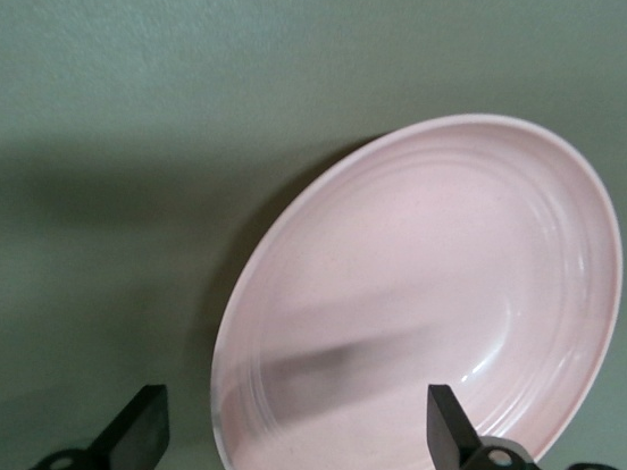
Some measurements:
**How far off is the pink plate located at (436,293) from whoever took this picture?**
7.7 inches.

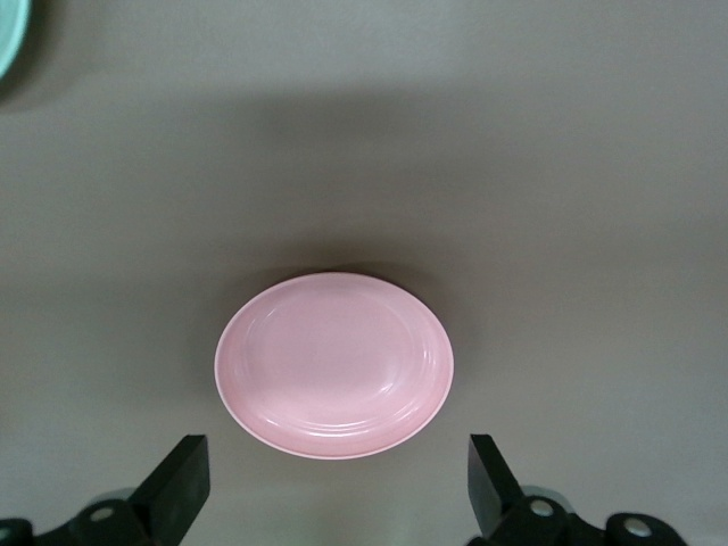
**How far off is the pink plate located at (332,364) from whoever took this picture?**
15.2 inches.

